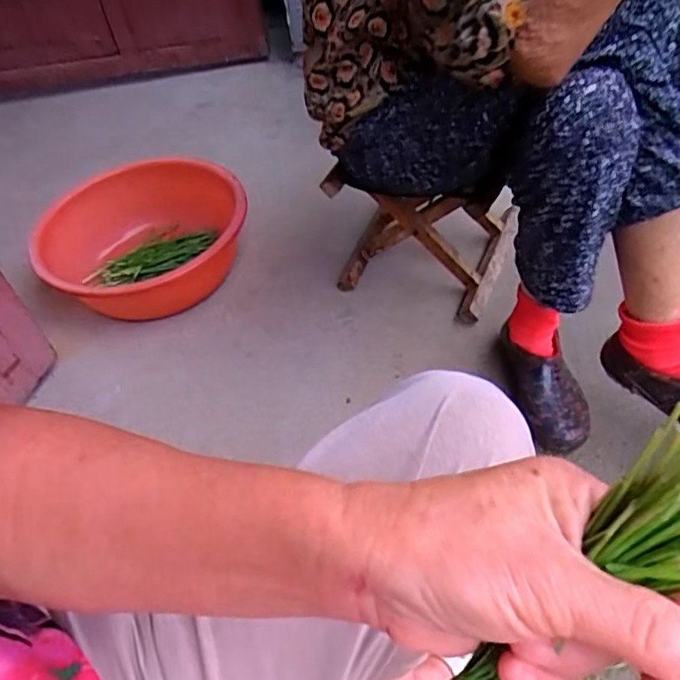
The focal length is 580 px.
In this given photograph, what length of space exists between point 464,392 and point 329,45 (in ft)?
1.542

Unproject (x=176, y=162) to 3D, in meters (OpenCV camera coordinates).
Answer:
(-0.326, -0.353, 1.158)

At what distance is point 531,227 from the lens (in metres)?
0.613

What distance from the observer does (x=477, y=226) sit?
41.26 inches

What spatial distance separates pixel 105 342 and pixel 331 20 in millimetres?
708

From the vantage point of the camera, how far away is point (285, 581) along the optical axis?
0.654 ft

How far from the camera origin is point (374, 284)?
100.2cm

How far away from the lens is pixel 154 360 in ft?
3.413

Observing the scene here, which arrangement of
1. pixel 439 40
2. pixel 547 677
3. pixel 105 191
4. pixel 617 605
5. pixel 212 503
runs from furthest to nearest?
pixel 105 191 → pixel 439 40 → pixel 212 503 → pixel 547 677 → pixel 617 605

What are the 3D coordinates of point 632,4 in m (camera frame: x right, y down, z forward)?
(0.241, -0.277, 0.480)

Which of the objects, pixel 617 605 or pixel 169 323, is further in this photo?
pixel 169 323

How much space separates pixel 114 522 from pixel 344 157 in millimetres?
629

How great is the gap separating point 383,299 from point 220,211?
39.9 cm

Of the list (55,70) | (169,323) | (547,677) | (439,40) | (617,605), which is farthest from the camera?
(55,70)

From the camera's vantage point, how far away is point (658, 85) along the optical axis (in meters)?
0.504

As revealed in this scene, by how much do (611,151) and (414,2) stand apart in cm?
21.8

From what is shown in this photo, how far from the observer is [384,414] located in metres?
0.368

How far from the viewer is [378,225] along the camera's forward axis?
1.082m

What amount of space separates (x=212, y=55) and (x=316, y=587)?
1.911 m

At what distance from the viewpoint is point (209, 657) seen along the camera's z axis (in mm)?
314

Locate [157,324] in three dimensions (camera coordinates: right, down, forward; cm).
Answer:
(-33.1, -2.8, 105.7)

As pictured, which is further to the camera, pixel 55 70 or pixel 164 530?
pixel 55 70

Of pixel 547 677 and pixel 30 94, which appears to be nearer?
pixel 547 677
